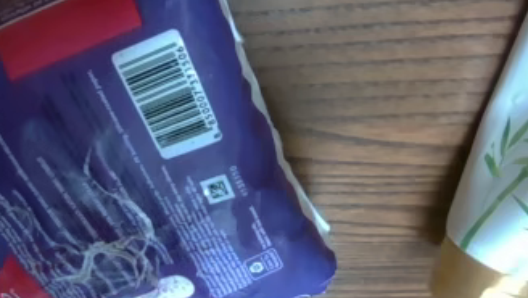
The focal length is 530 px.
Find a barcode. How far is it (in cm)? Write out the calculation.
Pixel: (155, 63)
Edges: (143, 40), (192, 151)
Apparent size = √((192 − 143)² + (151 − 40)²) = 121 px
Physical size ≈ 3.2 cm
Depth = focal length × physical size / apparent size = 530 × 3.2 / 121 = 14.0 cm
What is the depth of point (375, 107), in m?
0.211
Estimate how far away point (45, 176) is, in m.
0.146
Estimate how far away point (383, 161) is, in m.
0.224
